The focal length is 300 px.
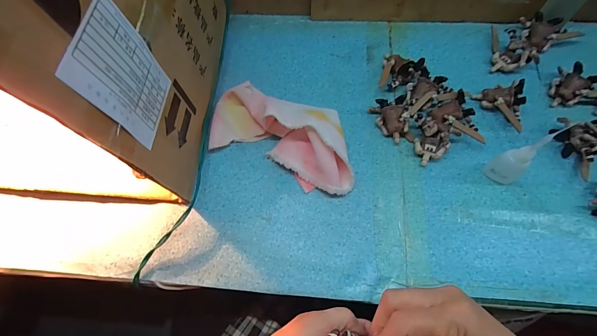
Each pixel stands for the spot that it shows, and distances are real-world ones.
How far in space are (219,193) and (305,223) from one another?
0.117 meters

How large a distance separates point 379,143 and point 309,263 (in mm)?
182

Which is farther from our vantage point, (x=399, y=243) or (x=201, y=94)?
(x=201, y=94)

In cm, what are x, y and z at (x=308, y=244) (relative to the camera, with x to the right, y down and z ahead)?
(1.2, 9.0, 35.8)

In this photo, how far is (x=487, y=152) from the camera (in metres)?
0.391

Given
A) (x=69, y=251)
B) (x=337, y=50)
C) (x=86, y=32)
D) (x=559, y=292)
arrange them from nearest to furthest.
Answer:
(x=86, y=32) → (x=559, y=292) → (x=69, y=251) → (x=337, y=50)

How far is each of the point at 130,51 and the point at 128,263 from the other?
243mm

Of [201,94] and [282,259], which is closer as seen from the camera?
[282,259]

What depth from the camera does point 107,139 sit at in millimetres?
232

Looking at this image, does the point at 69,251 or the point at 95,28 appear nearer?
the point at 95,28

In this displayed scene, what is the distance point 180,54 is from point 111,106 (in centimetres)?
12.8

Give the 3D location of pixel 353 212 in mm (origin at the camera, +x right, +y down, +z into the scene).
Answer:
(67, 54, 370)

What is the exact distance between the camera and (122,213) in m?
0.382

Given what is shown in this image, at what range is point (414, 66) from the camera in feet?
1.392

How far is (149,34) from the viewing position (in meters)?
0.275

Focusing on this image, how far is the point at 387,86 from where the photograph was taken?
43.5cm

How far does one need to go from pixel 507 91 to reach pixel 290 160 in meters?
0.301

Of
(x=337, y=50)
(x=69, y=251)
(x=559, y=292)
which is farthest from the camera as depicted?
(x=337, y=50)

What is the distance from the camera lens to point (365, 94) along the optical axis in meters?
0.436

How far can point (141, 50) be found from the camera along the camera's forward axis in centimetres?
26.2

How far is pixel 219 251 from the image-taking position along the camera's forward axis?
14.16 inches

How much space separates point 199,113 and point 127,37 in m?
0.146

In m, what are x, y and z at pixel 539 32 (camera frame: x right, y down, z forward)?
(0.355, -0.200, 0.446)
